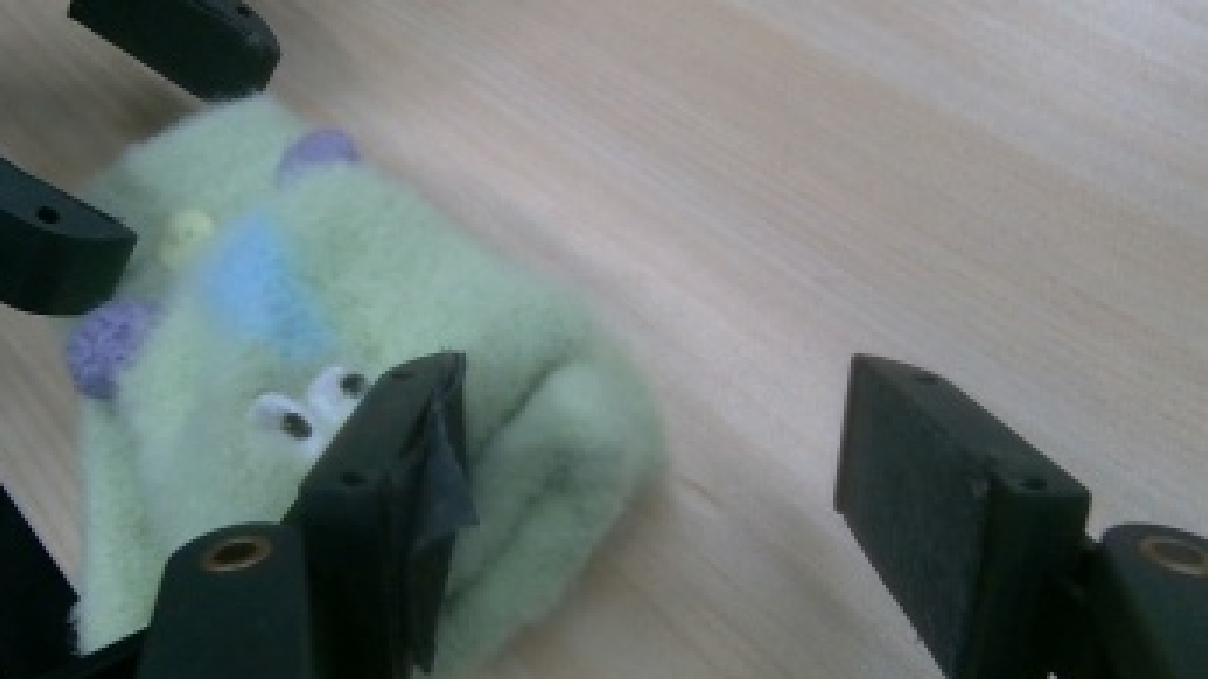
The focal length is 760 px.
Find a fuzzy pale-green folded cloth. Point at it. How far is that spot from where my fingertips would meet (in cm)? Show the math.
Where the fingertips would meet: at (643, 401), depth ≈ 11.2 cm
Fuzzy pale-green folded cloth: at (369, 341), depth ≈ 10.1 cm
Ahead = object depth - fingertip depth = 10.1 - 11.2 = -1.1 cm
Right of the fingertips ≈ -3.7 cm
Down from the fingertips ≈ -0.9 cm
Distance = √(ahead² + right² + down²) = √((-1.1)² + (-3.7)² + (-0.9)²) = 4.0 cm
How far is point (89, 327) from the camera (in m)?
0.12
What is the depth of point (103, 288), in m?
0.12
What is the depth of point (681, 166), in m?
0.17
